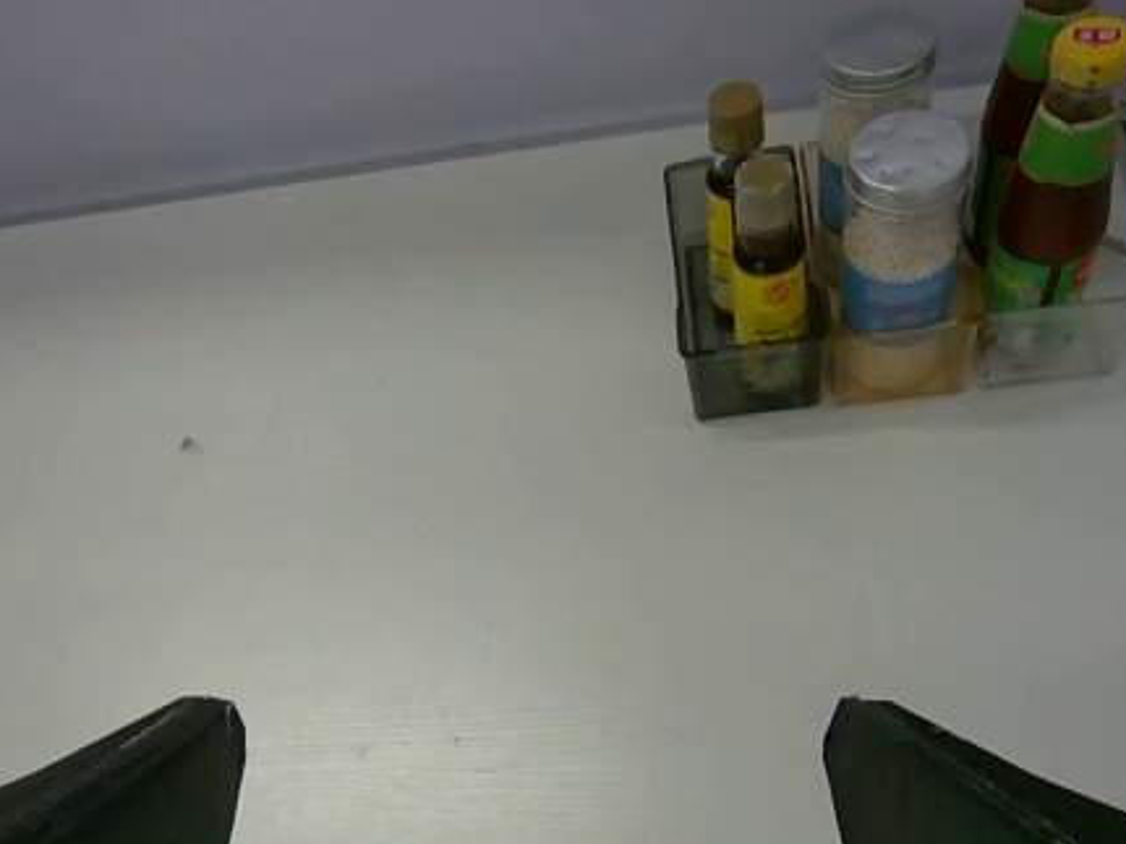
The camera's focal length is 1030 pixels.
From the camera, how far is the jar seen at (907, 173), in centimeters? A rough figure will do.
~48 centimeters
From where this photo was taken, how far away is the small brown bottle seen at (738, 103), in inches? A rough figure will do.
~20 inches
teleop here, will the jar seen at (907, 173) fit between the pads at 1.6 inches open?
No
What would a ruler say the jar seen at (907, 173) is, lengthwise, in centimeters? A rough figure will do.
~11 centimeters
